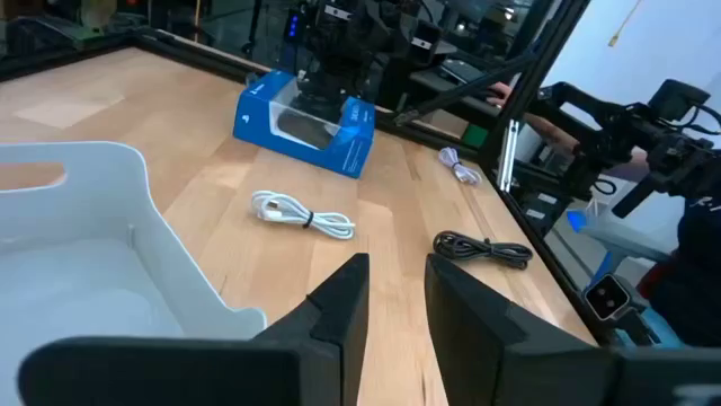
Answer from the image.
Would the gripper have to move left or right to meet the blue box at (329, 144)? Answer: Left
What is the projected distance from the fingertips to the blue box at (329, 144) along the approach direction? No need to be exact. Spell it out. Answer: Forty-two centimetres
